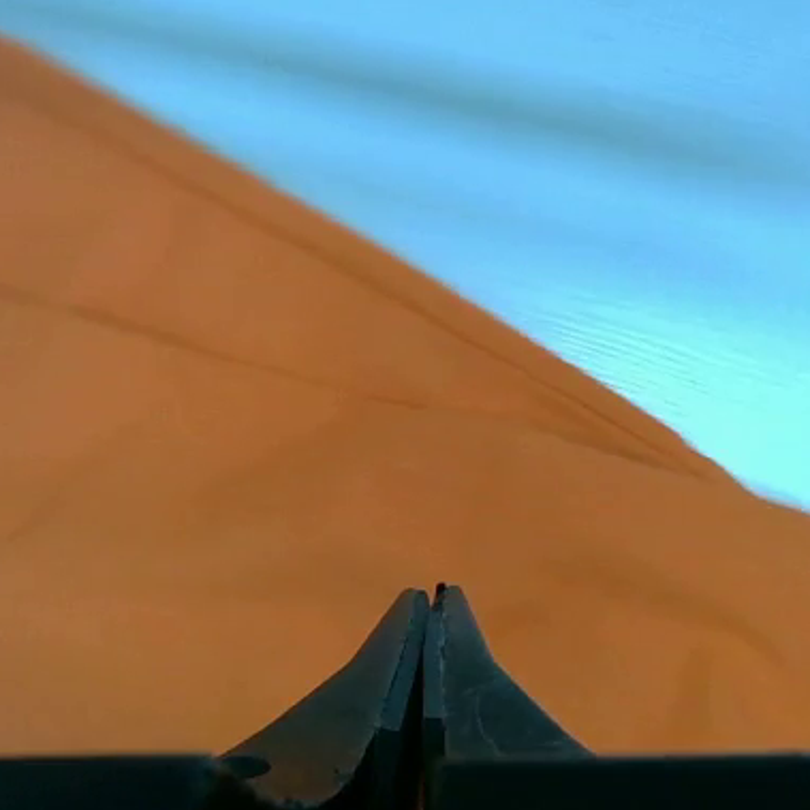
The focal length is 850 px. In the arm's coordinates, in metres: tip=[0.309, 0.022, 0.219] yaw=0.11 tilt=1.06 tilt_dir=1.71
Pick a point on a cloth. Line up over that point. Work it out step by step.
Cloth: pixel (129, 432)
Going straight down, the gripper lands at: (480, 634)
Gap right in the picture: about -0.147 m
Gap up in the picture: about 0.085 m
Picture right, in the arm's axes = (cos(yaw), sin(yaw)) = (cos(0.11), sin(0.11)) = (0.994, 0.110)
Picture up, in the arm's axes = (-sin(yaw), cos(yaw)) = (-0.110, 0.994)
Move = gap right * picture right + gap up * picture up = -0.147 * (0.994, 0.110) + 0.085 * (-0.110, 0.994) = (-0.155, 0.068) m
New position = tip + move = (0.309, 0.022) + (-0.155, 0.068) = (0.154, 0.090) m
Distance to move = sqrt((-0.155)^2 + 0.068^2) = 0.169 m
Lined up already (within 0.02 m)? 0.169 >= 0.02, so no
